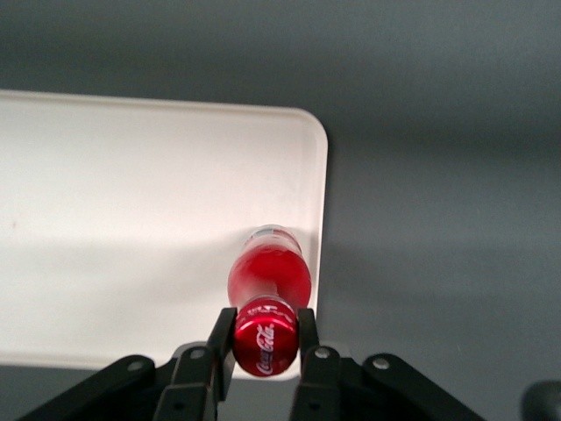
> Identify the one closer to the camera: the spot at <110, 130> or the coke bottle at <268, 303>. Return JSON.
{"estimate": "coke bottle at <268, 303>"}
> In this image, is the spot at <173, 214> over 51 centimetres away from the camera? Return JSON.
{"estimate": false}
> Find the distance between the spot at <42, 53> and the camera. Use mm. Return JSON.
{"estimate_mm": 325}
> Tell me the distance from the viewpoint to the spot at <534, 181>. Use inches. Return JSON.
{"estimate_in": 13.5}
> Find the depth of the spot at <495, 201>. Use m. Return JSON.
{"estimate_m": 0.343}
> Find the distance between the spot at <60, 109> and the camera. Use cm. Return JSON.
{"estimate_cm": 32.8}
